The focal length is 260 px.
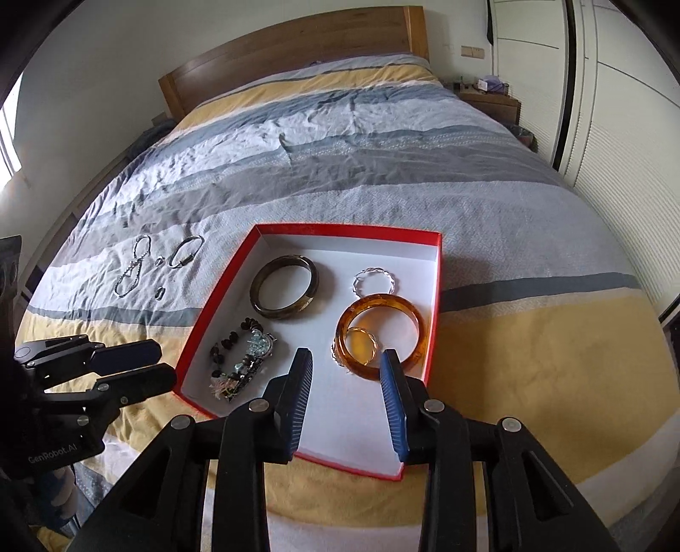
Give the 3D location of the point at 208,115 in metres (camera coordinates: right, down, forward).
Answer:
(-0.751, -0.954, 1.055)

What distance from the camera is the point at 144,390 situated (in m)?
0.105

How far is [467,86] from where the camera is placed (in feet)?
3.787

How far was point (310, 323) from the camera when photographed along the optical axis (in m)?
0.239

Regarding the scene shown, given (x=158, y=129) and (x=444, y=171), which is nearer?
(x=444, y=171)

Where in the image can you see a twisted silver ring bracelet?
(375, 278)

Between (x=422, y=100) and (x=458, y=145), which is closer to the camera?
(x=458, y=145)

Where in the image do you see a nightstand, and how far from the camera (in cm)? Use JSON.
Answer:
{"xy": [493, 100], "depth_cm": 103.0}

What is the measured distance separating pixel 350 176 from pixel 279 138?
34.7 centimetres

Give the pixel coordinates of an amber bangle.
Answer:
(379,331)

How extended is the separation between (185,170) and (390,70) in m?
1.053

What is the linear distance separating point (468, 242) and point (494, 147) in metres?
0.303

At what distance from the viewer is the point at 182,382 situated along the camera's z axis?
0.637 ft

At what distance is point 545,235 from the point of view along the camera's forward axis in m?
0.244

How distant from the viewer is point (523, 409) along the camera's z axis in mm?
150

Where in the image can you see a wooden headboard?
(293, 47)

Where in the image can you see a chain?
(132,268)

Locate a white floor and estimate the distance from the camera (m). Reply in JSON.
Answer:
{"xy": [340, 429], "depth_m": 0.181}

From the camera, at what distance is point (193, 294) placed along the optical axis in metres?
0.287

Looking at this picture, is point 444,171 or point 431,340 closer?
point 431,340

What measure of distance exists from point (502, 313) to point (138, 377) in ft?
0.886

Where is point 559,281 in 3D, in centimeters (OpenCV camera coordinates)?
(22.1, -0.8, 20.5)

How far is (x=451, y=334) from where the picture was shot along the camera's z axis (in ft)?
0.663
